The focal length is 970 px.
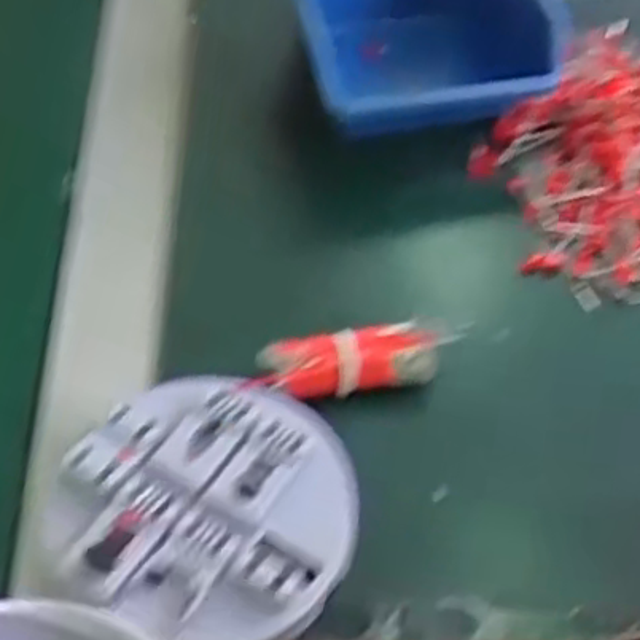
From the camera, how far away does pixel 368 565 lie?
335mm

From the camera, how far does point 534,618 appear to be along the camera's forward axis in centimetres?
32.7

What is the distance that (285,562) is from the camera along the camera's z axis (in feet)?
1.025

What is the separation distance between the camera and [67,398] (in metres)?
0.377

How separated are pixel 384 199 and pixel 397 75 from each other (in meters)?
0.087

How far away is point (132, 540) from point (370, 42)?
11.55 inches

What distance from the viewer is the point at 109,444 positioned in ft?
1.108

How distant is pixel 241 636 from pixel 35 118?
26.57 inches

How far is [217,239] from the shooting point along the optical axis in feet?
1.497

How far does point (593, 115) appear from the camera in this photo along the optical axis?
452 millimetres

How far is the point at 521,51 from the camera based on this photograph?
50.9 cm

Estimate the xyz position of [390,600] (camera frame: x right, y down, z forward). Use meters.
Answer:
(0.024, 0.096, 0.329)

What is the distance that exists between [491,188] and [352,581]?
203 millimetres

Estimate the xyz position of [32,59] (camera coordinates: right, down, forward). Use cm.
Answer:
(-23.8, -21.6, 82.8)

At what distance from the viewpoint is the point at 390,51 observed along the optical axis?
1.649 ft

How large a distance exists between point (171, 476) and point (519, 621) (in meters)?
0.128

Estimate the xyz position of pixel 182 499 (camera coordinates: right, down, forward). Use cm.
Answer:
(-4.6, 6.1, 32.9)

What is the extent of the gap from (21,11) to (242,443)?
57.5 centimetres
